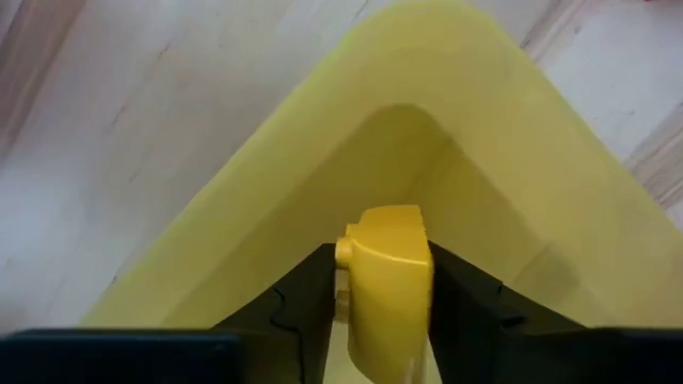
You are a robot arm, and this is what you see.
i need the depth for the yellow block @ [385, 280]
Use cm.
7.8 cm
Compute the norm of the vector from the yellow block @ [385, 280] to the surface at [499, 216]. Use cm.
7.5 cm
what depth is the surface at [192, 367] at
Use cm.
3.7 cm
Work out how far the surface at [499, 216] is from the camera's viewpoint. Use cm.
13.2 cm
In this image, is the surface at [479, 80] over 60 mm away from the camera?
yep
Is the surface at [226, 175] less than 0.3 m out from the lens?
yep
